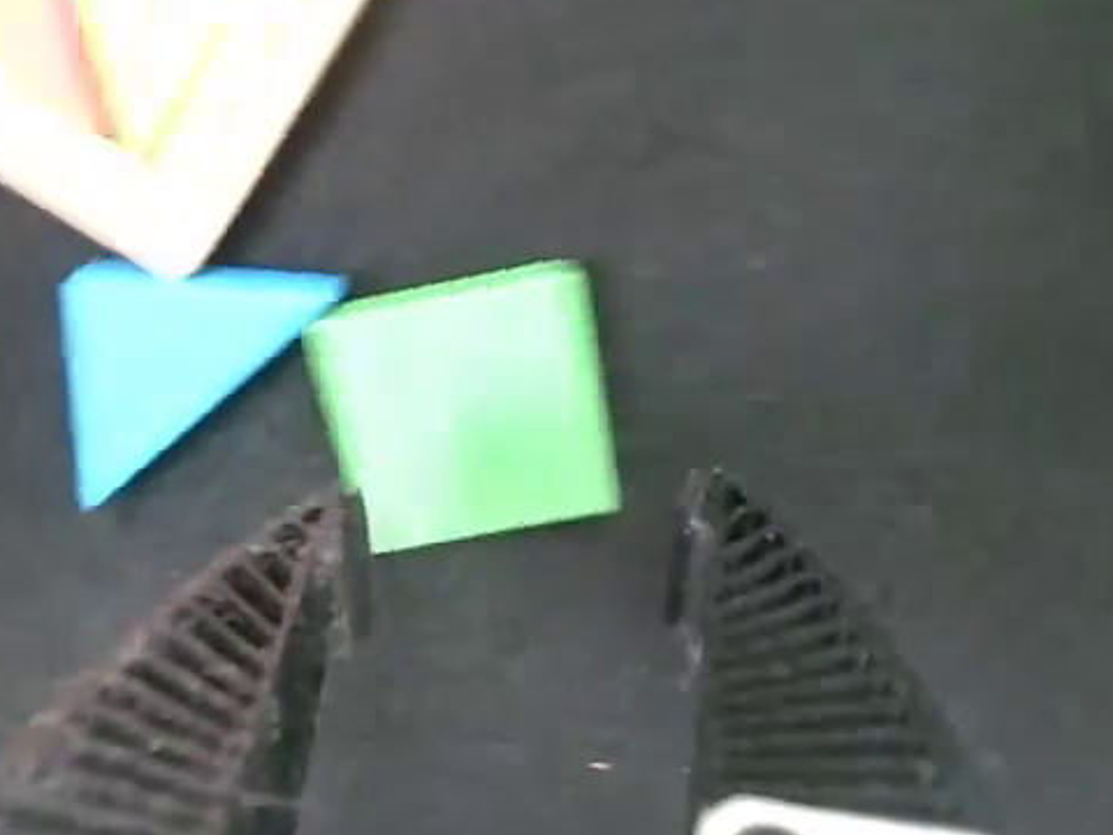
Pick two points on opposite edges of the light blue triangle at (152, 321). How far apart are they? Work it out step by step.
True size ≈ 2.4 cm
Edge pixels: (100, 261), (222, 403)
Size in pixels = √((222 − 100)² + (403 − 261)²) = 187 px
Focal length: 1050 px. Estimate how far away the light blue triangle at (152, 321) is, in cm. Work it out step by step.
Distance = focal length × true size / size in pixels = 1050 × 2.4 / 187 = 13.5 cm
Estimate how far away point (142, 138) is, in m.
0.128
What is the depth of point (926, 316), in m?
0.148
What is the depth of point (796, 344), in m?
0.149
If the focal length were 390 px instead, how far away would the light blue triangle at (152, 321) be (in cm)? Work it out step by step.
Distance = focal length × true size / size in pixels = 390 × 2.4 / 187 = 5.0 cm
